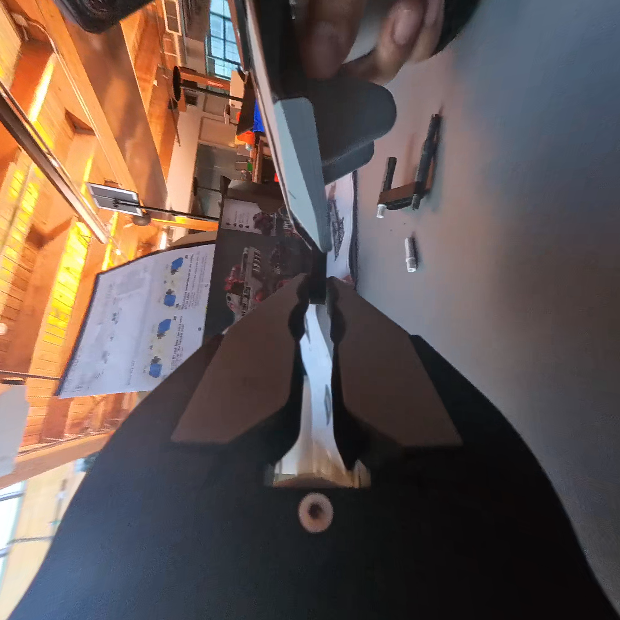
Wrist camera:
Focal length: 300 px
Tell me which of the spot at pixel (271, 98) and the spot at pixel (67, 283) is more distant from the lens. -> the spot at pixel (67, 283)
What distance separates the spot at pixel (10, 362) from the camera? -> about 365.3 cm
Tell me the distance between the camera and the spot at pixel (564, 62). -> about 10.2 cm
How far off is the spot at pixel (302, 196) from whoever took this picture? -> about 13.3 cm
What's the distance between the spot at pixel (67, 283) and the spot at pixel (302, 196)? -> about 601.4 cm
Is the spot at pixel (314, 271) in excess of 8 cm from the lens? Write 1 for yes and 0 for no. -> 1
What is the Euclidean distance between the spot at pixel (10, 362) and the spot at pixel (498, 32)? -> about 512.0 cm
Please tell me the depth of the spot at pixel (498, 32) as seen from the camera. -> about 13.2 cm
